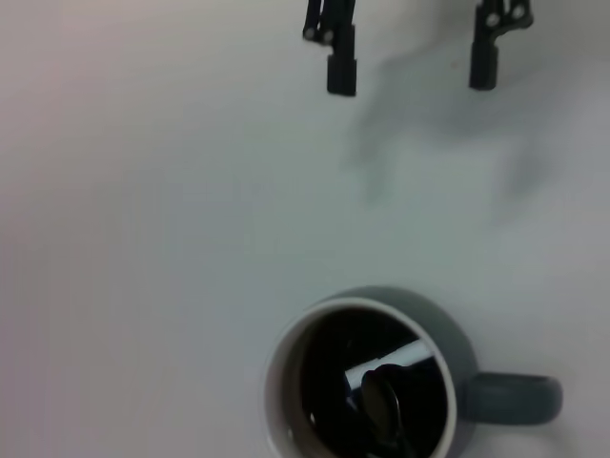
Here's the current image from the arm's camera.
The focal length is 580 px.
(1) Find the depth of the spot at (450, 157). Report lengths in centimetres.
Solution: Approximately 28 centimetres.
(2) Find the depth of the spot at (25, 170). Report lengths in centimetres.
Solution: Approximately 37 centimetres.
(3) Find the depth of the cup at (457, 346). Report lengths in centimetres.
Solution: Approximately 26 centimetres.
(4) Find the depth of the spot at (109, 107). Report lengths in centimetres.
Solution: Approximately 36 centimetres.
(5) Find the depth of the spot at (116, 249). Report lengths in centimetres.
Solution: Approximately 34 centimetres.
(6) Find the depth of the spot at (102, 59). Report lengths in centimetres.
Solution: Approximately 36 centimetres.
